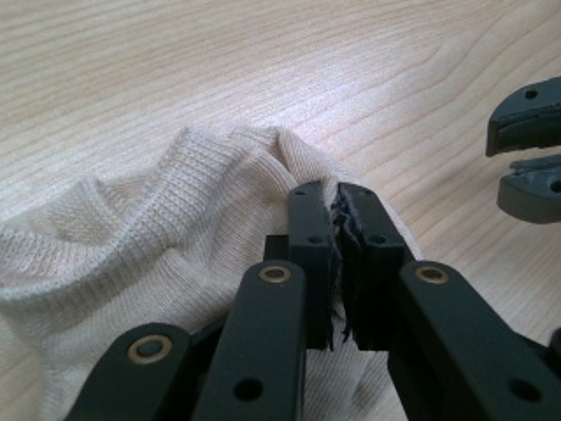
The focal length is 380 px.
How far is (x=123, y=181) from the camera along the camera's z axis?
0.108 metres

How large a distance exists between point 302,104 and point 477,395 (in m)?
0.105

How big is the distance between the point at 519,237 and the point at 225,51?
129mm

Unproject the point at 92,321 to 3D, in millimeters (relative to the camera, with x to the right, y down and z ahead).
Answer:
(-35, 21, 71)

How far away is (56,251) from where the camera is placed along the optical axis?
7.1cm

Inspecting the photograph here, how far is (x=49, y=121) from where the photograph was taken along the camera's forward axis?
0.107 m

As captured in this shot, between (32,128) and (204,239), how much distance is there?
6.3cm

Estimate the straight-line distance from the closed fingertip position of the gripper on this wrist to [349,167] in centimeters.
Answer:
2.7

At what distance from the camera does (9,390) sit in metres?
0.093

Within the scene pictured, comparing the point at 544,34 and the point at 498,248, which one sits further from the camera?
the point at 544,34

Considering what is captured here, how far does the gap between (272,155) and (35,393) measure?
0.083m

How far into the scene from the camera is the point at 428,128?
0.142 m

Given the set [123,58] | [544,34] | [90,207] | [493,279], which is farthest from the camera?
[544,34]

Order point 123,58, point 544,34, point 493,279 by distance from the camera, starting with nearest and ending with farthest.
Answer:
point 123,58
point 493,279
point 544,34

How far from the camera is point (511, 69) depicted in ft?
0.528

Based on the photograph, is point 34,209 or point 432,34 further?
point 432,34

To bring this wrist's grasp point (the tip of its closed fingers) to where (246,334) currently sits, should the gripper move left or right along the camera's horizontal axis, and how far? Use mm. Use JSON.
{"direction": "left", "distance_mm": 18}

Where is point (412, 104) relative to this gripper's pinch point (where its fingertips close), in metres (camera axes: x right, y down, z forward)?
(0.037, -0.042, 0.031)

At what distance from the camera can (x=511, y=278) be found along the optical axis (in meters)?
0.139

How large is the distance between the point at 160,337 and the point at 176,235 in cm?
2.2

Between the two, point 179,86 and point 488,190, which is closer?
point 179,86

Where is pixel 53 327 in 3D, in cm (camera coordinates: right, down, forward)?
(-4.1, 2.1, 6.9)

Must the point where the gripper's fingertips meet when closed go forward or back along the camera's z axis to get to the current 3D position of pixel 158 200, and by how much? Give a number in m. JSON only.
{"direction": "back", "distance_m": 0.038}

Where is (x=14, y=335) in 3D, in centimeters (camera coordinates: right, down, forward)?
(-6.5, 3.1, 9.5)

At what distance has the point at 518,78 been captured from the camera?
0.161m

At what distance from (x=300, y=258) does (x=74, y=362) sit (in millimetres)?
48

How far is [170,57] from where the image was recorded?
0.121 m
